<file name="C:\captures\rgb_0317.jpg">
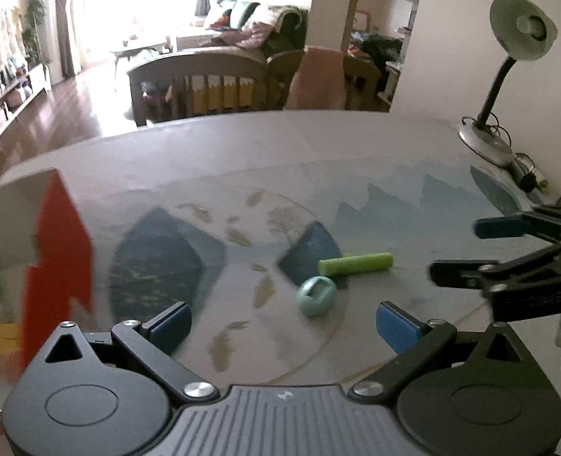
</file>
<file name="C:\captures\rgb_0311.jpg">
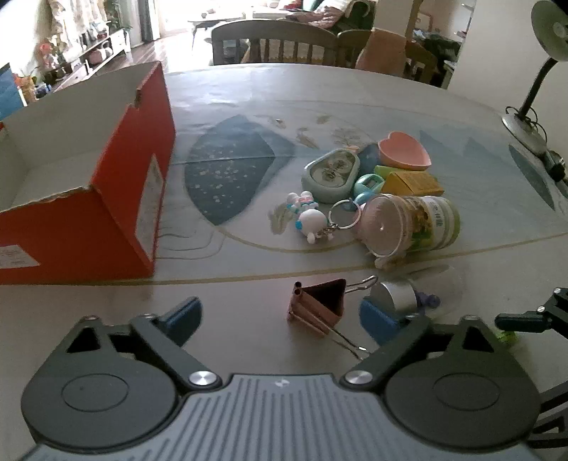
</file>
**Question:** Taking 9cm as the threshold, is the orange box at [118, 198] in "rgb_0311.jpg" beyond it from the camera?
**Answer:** yes

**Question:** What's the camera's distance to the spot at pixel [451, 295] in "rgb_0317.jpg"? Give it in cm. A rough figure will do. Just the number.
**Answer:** 28

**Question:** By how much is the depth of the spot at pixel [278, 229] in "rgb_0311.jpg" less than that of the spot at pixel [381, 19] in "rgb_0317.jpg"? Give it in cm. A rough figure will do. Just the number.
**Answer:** 346

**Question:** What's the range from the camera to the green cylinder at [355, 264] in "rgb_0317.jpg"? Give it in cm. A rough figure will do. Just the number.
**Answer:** 28

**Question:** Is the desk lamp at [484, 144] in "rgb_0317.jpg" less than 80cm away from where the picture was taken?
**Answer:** yes

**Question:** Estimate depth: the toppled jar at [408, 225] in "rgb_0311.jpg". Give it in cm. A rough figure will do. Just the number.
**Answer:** 16

